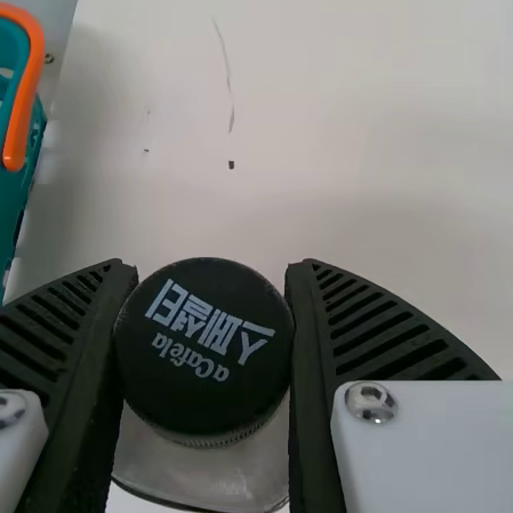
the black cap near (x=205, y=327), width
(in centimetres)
approximately 3.6 cm
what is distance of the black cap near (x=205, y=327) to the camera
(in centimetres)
approximately 9.3 cm
